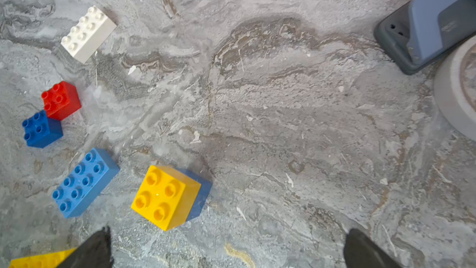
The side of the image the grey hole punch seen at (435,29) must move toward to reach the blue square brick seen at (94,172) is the left.
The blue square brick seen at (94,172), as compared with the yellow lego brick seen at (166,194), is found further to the left in the image.
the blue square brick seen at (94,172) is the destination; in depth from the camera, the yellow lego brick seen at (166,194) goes farther
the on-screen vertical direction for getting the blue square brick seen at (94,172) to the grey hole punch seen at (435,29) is up
